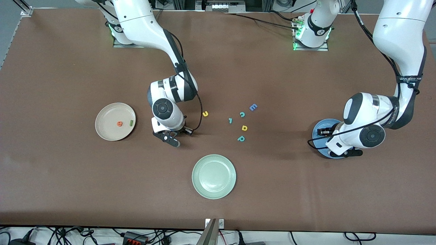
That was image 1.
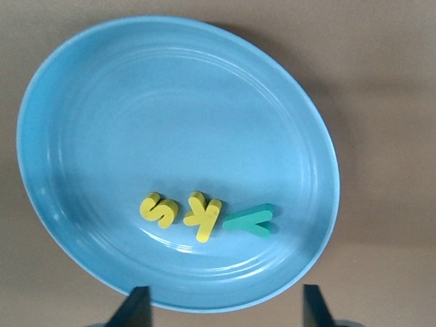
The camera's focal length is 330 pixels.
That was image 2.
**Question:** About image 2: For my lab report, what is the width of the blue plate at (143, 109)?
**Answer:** Approx. 19.2 cm

